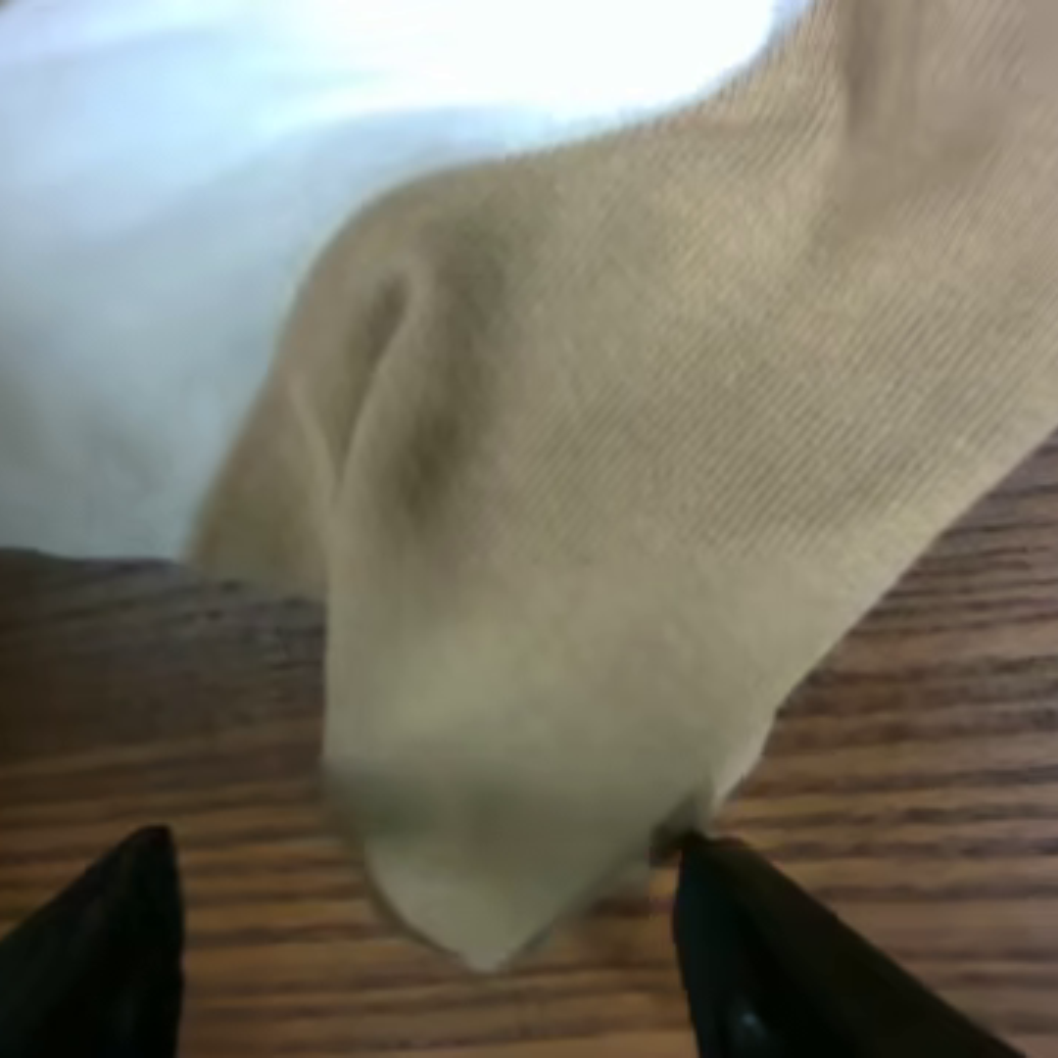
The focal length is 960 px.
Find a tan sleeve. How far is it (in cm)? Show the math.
Location: (686, 348)
Edges: (568, 150), (956, 513)
Apparent span = sqrt((956 - 568)^2 + (513 - 150)^2) = 531 px
Actual span: about 4.9 cm
Distance from the camera = focal length * actual span / apparent span = 960 * 4.9 / 531 = 8.9 cm
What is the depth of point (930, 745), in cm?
9.7
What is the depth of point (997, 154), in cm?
7.7
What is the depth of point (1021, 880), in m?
0.098
